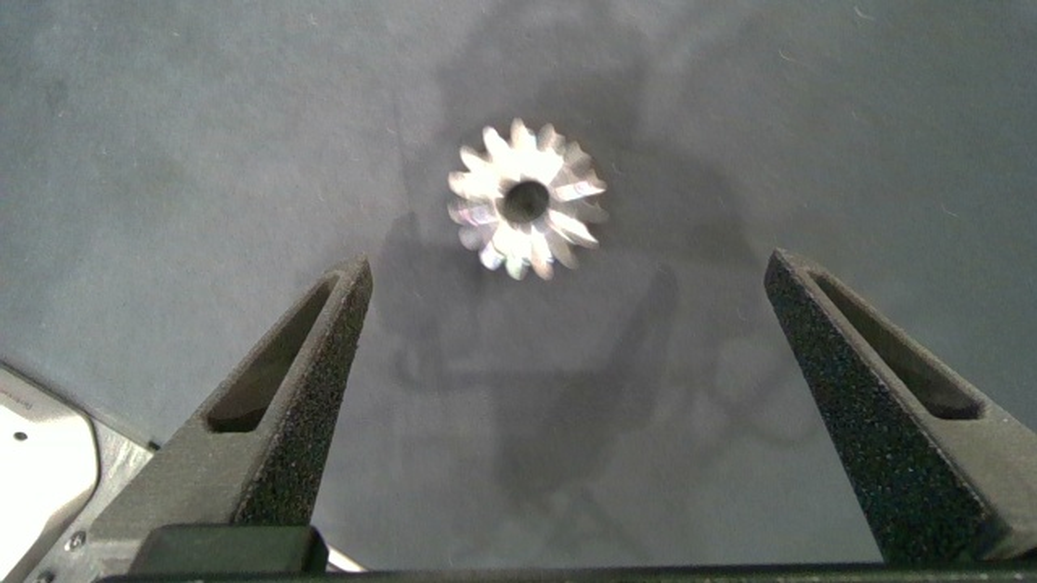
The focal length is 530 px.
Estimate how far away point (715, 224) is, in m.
0.166
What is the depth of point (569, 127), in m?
0.158
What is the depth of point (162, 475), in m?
0.068
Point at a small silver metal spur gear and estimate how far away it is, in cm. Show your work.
Location: (524, 211)
Endpoints: (476, 250), (579, 147)
Size in pixels = √((579 - 476)² + (250 - 147)²) = 146 px
True size ≈ 4.4 cm
Depth = focal length × true size / size in pixels = 530 × 4.4 / 146 = 16.0 cm
